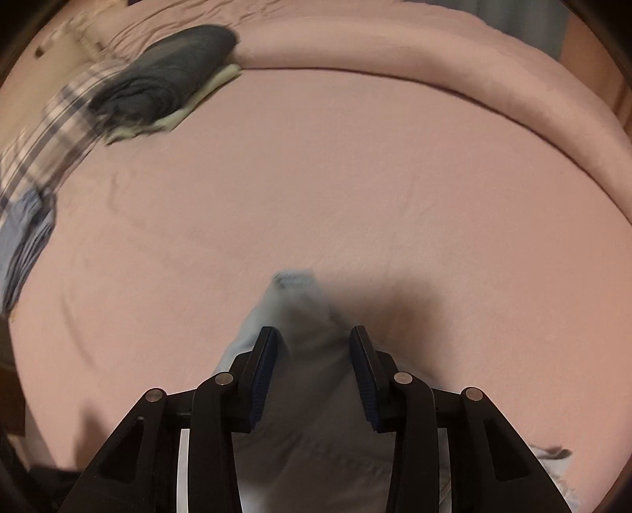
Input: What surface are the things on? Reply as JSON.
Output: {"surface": "bed with a pink sheet"}
Input: Is the pants at pixel 300,315 out past 6 cm from the camera?
Output: Yes.
Input: So how far is pixel 235,98 from the pants at pixel 300,315?
Output: 30.2 cm.
Input: Measure how far pixel 443,117 and pixel 360,469 are from each other.
Output: 30.1 cm.
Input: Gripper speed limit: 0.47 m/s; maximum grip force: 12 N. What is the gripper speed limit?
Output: 0.47 m/s
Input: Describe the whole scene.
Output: A wide-angle view looks down on a bed with a plain pink sheet and a pink cover folded back at the top. A black gripper is at the bottom, over a pale grey-blue garment. At the left are a dark rolled cloth, a pale green cloth, a plaid pillow and a folded blue garment.
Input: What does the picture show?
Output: A black two-jawed gripper is over a light grey-blue garment on a pink-covered bed, with folded and rolled fabrics at the upper left.
